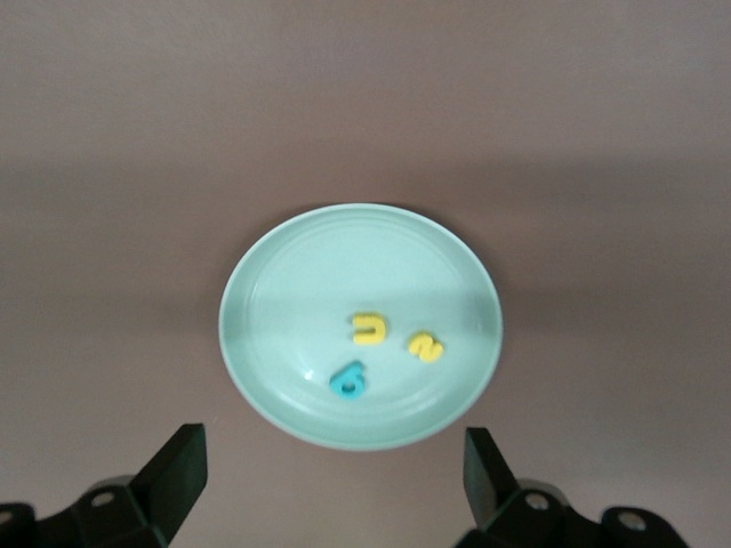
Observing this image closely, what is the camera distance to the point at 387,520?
1.379 ft

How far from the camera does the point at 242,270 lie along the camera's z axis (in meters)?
0.296

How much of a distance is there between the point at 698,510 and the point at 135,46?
59.2 centimetres

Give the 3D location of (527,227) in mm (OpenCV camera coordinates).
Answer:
(110, -33, 305)

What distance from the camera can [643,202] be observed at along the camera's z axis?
29.7 centimetres

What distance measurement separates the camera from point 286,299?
12.70 inches

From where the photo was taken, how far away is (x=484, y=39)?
260 millimetres

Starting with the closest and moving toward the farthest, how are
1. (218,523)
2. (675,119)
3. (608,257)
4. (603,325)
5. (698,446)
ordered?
(675,119) → (608,257) → (603,325) → (698,446) → (218,523)

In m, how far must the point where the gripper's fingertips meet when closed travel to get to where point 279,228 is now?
0.156

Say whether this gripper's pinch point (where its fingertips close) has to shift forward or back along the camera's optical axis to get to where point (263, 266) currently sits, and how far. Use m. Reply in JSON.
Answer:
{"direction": "forward", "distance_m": 0.142}

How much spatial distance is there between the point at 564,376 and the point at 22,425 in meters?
0.461

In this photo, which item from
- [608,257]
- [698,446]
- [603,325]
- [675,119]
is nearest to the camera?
[675,119]

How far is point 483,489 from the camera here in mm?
122

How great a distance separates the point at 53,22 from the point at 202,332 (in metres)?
0.219

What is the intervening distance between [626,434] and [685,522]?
0.133 metres

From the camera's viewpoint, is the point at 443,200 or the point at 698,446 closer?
the point at 443,200

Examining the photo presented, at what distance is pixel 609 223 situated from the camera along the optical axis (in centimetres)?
30.3

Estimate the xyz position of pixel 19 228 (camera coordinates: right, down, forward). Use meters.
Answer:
(-0.247, -0.033, 0.310)

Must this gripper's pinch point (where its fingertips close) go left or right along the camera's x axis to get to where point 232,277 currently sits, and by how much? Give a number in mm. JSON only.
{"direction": "left", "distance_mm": 80}

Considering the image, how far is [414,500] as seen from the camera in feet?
1.344

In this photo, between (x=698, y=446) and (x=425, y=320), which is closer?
(x=425, y=320)

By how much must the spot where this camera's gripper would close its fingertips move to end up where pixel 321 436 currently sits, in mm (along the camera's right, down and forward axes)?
(-27, 69, 189)

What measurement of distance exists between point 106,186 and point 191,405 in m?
0.187

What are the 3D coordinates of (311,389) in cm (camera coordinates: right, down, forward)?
(-4.6, 9.1, 35.3)

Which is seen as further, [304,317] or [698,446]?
[698,446]

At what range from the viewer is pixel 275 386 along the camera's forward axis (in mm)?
346

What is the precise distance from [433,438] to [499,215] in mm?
201
